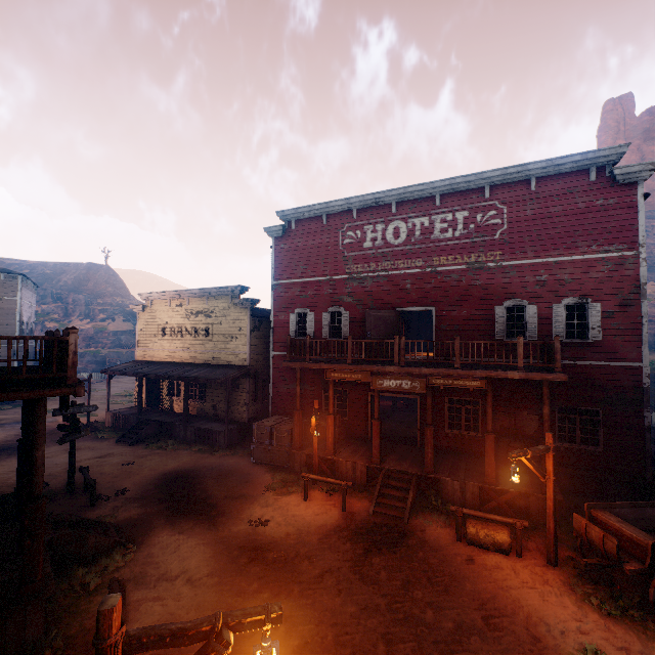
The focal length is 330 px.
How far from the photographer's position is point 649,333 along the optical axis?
38312 mm

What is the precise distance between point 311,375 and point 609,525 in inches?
484

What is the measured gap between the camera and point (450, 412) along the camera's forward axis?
47.3ft

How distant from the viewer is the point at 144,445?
17.7 m

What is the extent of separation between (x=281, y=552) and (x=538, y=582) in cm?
643

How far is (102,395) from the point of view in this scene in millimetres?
32594

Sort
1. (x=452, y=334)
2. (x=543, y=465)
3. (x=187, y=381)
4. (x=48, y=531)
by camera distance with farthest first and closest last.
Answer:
(x=187, y=381) > (x=452, y=334) > (x=543, y=465) > (x=48, y=531)

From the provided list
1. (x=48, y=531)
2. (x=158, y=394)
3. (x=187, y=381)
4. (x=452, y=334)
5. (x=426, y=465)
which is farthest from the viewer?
(x=158, y=394)

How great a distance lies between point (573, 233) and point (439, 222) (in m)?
5.05

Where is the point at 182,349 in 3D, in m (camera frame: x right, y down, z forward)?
(-9.42, 1.43, 21.31)

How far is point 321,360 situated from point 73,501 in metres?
10.3

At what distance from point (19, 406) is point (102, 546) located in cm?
2633

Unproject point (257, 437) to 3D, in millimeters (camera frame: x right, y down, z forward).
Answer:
(-3313, 5199, 15477)

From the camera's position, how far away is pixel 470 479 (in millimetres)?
11367

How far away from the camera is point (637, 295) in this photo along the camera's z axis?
462 inches

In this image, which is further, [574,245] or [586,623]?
[574,245]

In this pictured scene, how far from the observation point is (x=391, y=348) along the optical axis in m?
15.1

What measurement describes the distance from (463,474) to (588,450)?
488cm

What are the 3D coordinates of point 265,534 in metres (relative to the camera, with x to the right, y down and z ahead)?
(-1.84, 6.16, 9.73)

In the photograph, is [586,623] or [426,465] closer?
[586,623]

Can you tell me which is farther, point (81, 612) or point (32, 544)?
point (81, 612)

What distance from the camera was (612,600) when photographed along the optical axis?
7238 millimetres

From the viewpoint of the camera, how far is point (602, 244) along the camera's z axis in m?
12.2
